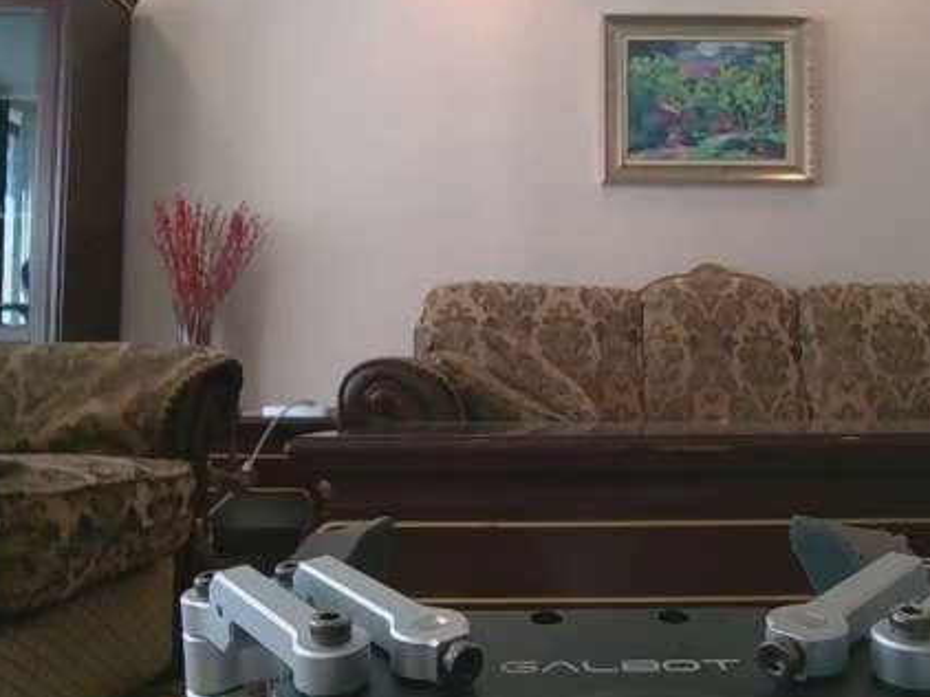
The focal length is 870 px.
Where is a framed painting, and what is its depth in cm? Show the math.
Pixel: (706, 91)
Edge pixels: (607, 99), (812, 99)
Size in pixels = 812 - 607 = 205 px
True size ~ 76.0 cm
Depth = focal length * true size / size in pixels = 870 * 76.0 / 205 = 322.5 cm
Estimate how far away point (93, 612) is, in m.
1.34
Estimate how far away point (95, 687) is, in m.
1.35
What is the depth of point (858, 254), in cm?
318.0
